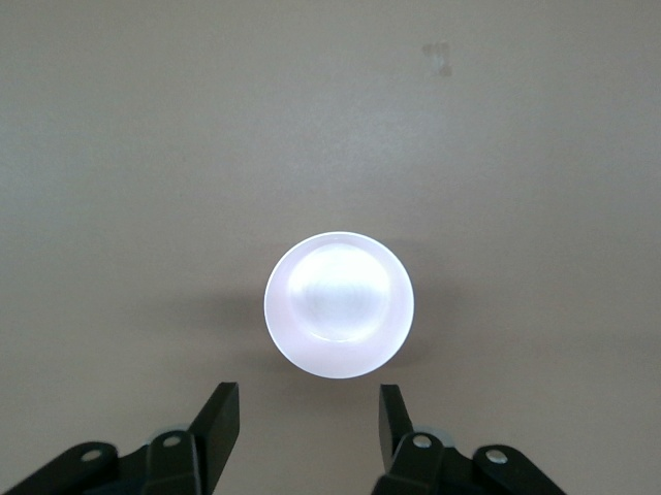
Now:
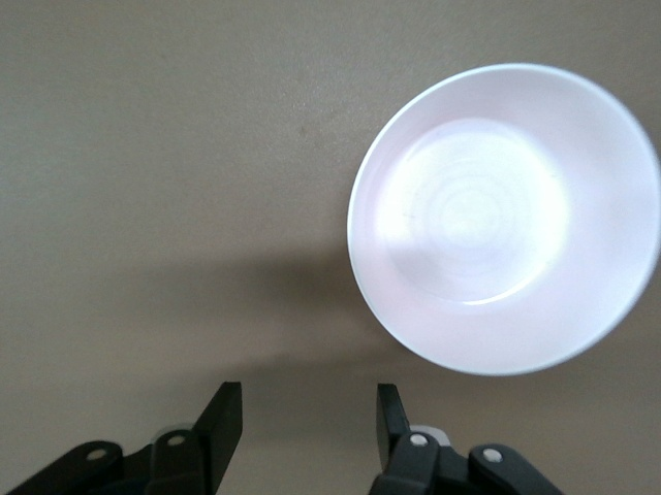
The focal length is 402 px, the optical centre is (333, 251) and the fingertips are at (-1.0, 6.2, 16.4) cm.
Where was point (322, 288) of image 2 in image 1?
[253, 315]
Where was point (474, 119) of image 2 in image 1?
[342, 244]
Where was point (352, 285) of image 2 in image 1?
[264, 320]
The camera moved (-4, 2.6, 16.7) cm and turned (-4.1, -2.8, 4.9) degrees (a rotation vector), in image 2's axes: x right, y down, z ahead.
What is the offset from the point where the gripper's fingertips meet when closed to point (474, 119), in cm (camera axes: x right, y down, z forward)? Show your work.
Same point in image 1: (342, 244)
Lens distortion: small
Corrected for the turn = (342, 244) rotated by (4.1, 2.8, -4.9) degrees = (360, 214)
Parallax in x = 360 - 474 = -114 px
Pixels from centre = 360 - 333 = 27 px
Depth = (focal length * move right - pixels from centre * move ahead) / parallax = (402 * (-4) - 27 * 16.7) / (-114) = (-1608 - 450.9) / (-114) = -2058.9 / (-114) = 18.1 cm
Right of the camera = (x - centre x) * depth / focal length = (474 - 333) * 18.1 / 402 = 6.3 cm
Down from the camera = (y - centre y) * depth / focal length = (119 - 251) * 18.1 / 402 = -5.9 cm
Offset = (right, down, depth) - fingertips = (6.3, -5.9, 18.1) - (-1.0, 6.2, 16.4) = (7.3, -12.1, 1.7) cm
Would the fingertips close on that exact spot? no
